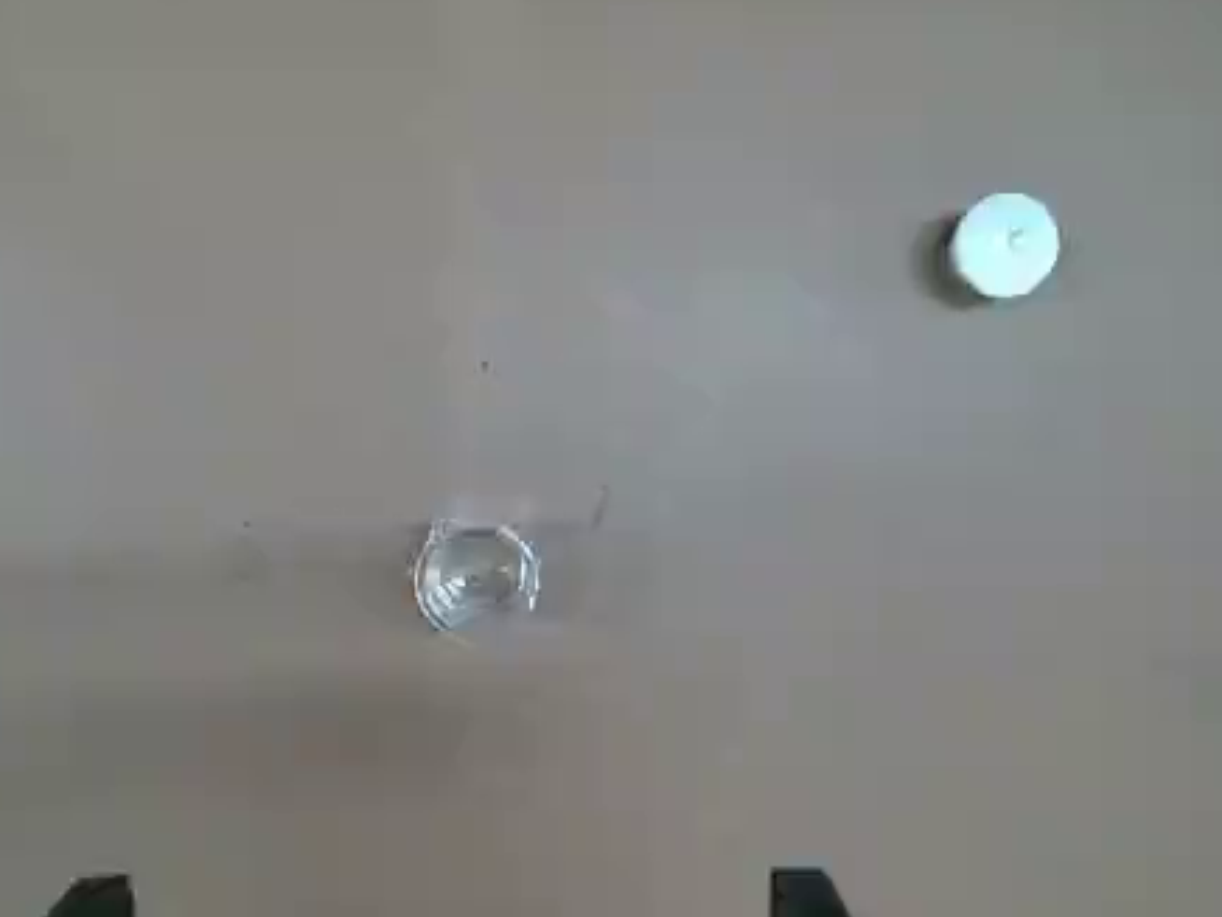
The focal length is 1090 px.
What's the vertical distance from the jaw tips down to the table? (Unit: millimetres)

About 439 mm.

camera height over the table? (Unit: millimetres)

About 591 mm.

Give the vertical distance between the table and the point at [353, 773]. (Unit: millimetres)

About 0 mm.

